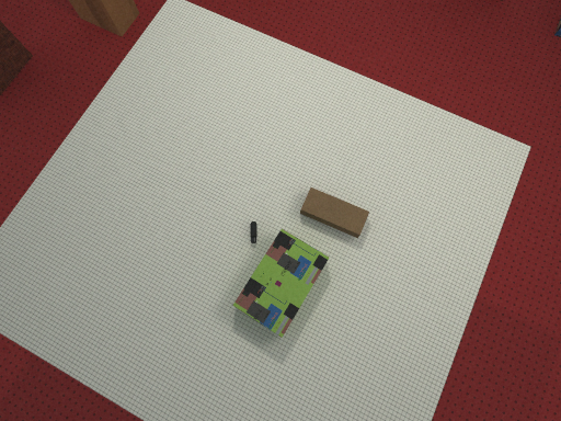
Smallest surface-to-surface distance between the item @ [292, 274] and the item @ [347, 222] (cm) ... 6.2 centimetres
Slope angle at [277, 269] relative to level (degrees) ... 0 degrees
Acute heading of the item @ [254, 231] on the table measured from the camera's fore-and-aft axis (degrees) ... 1 degree
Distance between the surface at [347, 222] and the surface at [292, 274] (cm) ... 17.0 centimetres
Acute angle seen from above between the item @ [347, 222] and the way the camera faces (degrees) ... 64 degrees
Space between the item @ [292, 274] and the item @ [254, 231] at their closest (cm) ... 3.7 centimetres
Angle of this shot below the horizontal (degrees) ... 74 degrees
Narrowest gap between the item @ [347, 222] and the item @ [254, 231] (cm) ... 10.1 centimetres
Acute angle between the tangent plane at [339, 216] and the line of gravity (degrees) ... 90 degrees
